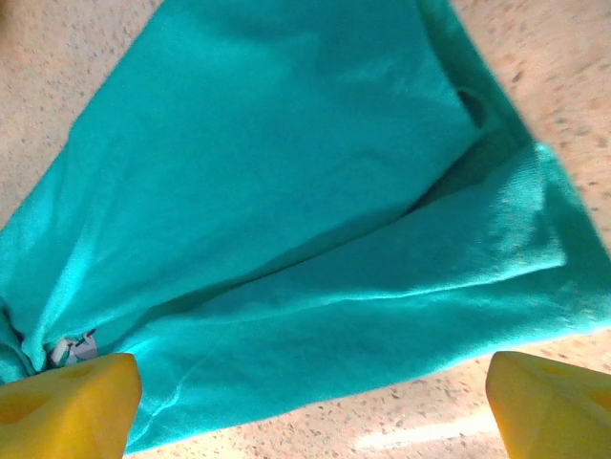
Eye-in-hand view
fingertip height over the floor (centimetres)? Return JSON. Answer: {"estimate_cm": 6.9}
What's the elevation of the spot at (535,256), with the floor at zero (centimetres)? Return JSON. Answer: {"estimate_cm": 1.9}
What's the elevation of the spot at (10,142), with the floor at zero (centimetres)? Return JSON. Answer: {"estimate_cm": 0.0}
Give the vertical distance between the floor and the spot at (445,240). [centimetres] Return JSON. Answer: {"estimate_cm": 1.9}
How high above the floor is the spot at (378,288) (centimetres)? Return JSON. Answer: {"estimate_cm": 2.3}
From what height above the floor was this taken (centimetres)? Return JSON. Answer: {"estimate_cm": 14.3}
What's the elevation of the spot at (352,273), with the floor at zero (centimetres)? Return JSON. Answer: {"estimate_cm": 1.9}
